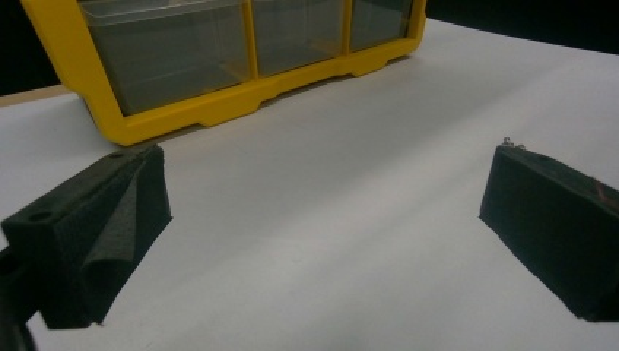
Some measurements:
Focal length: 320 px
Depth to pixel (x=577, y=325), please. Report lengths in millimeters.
143 mm.
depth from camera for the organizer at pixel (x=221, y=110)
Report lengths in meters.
0.284 m.
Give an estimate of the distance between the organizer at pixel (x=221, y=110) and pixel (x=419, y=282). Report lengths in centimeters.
21.5 cm.
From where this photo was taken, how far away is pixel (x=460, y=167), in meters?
0.240 m.
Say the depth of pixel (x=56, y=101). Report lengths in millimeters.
327 mm.
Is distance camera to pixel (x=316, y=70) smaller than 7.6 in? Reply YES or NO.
NO.
